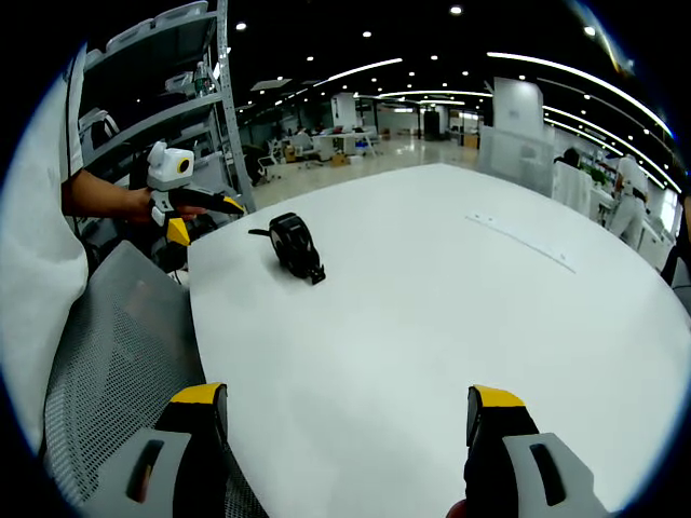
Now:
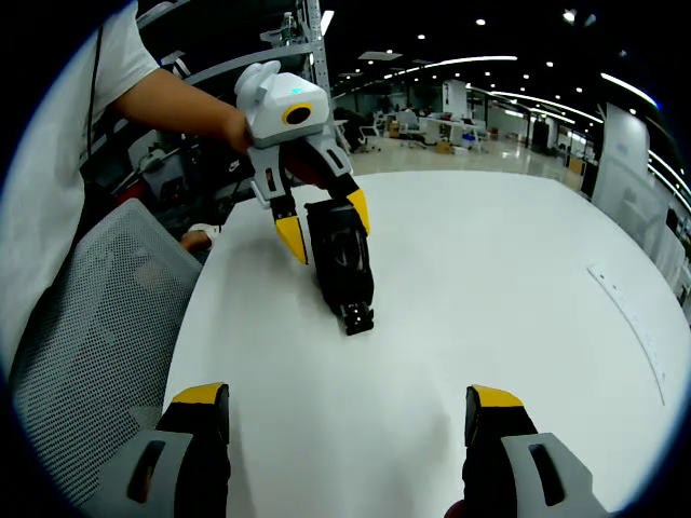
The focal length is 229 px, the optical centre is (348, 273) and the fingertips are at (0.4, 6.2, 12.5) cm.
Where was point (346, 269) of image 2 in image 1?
[299, 252]
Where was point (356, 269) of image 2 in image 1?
[307, 250]
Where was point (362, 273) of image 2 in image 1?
[311, 252]
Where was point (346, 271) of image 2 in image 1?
[299, 253]
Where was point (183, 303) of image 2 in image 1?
[182, 322]
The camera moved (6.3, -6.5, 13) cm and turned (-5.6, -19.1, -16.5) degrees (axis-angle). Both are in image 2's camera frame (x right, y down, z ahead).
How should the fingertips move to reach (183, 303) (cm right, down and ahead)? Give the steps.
Same point in image 1: (182, 322)
Lens distortion: large, but it mostly cancels out here
With the camera's turn undone = (182, 322) rotated by (5.6, 19.1, 16.5) degrees = (276, 262)
Disparity in x = 276 − 183 = 93 px
Pixels from centre = 276 − 348 = -72 px
Depth = (focal length × move right − pixels from centre × move ahead) ÷ disparity = (229 × 6.3 − (-72) × 13) ÷ 93 = (1442.7 − (-936)) ÷ 93 = 2378.7 ÷ 93 = 25.6 cm
Right of the camera ≈ -23.0 cm
Down from the camera ≈ 4.3 cm
Offset = (right, down, depth) − fingertips = (-23.0, 4.3, 25.6) − (0.4, 6.2, 12.5) = (-23.4, -1.9, 13.1) cm
If I closed now, would that point be between the fingertips? no
